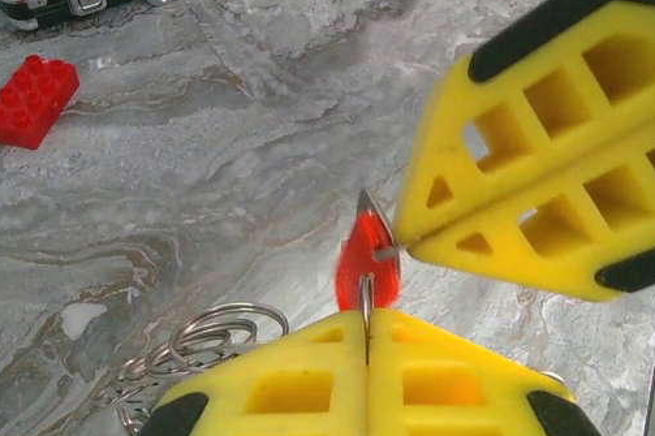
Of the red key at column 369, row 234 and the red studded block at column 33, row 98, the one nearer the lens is the red key.
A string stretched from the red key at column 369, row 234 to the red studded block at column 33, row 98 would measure 12 in.
